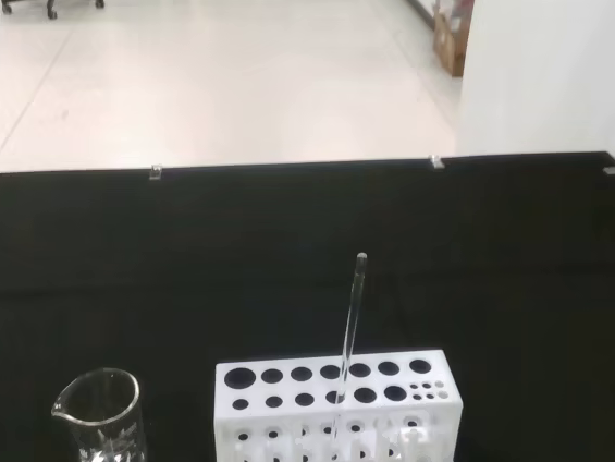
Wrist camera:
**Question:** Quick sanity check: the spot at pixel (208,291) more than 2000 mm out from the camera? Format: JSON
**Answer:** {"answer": false}

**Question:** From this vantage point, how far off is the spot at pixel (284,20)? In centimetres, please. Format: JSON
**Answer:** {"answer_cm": 461.2}

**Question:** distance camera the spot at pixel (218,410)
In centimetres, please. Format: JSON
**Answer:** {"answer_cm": 60.5}

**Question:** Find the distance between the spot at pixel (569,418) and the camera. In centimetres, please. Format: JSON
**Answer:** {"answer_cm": 71.8}

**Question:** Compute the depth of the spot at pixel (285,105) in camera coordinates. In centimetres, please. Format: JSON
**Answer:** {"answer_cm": 336.7}

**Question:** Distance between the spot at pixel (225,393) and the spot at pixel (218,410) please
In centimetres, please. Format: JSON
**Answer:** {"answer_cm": 2.0}

